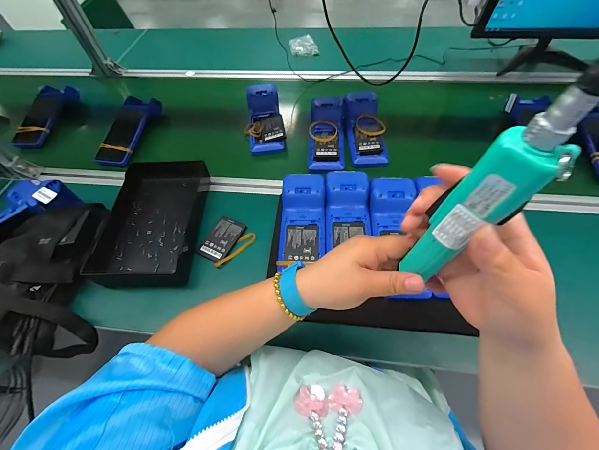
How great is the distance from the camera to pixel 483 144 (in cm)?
75.2

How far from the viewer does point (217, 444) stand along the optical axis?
0.232 meters

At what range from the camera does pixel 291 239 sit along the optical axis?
19.92 inches

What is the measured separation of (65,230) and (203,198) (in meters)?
0.242

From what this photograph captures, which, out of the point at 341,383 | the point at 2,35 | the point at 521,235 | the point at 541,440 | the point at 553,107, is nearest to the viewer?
the point at 553,107

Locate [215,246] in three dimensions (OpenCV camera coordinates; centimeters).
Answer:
(-15.6, 3.8, 53.1)

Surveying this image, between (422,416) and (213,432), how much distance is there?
21.1cm

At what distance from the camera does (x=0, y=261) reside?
0.456 m

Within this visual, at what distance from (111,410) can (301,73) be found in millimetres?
840

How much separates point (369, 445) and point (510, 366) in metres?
0.140

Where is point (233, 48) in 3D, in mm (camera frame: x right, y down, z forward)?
(-271, -731, 1168)

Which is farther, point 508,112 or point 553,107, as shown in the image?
point 508,112

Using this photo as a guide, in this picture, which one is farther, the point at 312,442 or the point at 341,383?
the point at 341,383

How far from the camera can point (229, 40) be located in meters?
1.148

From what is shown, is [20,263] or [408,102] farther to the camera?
[408,102]

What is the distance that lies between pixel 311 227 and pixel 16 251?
49.6 centimetres

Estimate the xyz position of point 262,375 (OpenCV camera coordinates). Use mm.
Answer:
(-41, 168, 323)

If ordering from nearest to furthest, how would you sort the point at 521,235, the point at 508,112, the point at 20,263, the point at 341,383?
the point at 521,235 < the point at 341,383 < the point at 20,263 < the point at 508,112

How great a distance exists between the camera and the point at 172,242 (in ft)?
1.769

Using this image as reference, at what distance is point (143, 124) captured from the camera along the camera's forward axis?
70.0cm

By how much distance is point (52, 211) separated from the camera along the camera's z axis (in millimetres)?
518

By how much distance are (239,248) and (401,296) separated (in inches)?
11.61

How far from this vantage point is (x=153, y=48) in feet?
3.332
